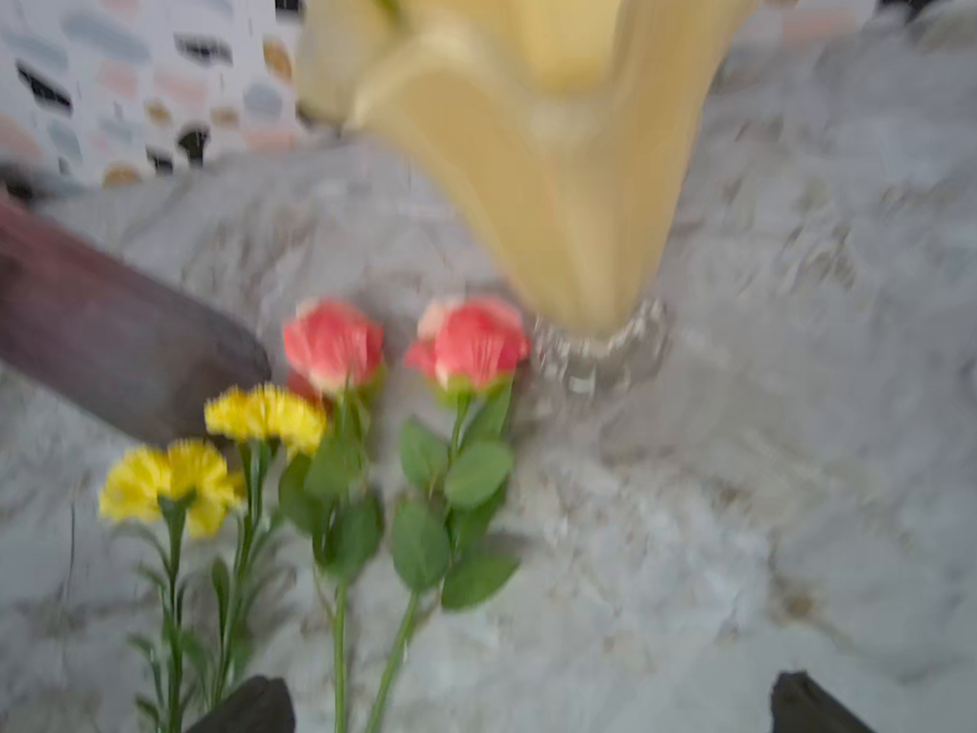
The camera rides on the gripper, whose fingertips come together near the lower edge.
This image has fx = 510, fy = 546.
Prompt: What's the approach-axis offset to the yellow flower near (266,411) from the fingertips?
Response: 0.221 m

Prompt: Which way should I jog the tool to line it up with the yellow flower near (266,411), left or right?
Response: left

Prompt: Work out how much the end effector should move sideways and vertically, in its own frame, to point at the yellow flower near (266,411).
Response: 0.168 m left / 0.055 m down

